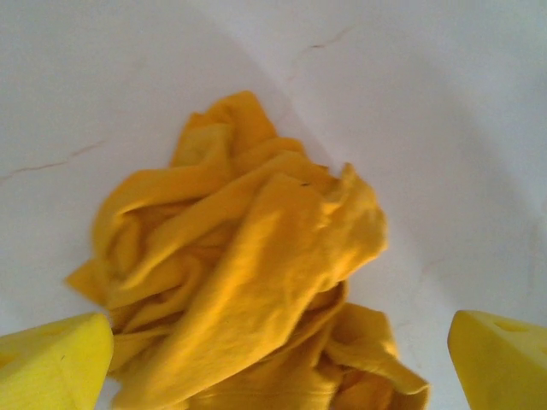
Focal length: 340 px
3D dist the spot at (216, 252) to the spot at (138, 252) (inches):
1.5
farthest of the spot at (503, 106) and the spot at (216, 252):
spot at (503, 106)
depth reading for the spot at (20, 182) (inches):
9.0
distance from camera to the spot at (138, 252) (inches):
6.6
